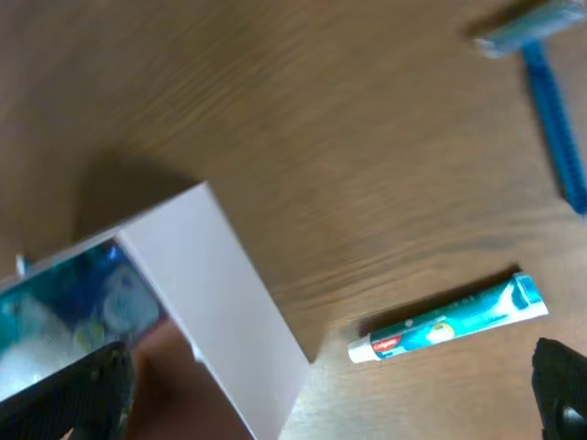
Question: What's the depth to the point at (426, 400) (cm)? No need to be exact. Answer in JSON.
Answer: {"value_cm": 33}

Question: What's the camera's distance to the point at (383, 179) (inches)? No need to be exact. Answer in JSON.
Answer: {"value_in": 10}

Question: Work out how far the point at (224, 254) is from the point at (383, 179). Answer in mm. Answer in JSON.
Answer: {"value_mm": 135}

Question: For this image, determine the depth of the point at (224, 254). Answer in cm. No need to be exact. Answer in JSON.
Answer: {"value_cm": 31}

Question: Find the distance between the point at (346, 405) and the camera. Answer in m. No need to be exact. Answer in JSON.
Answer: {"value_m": 0.36}

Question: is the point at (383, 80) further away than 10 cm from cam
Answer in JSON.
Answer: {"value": true}

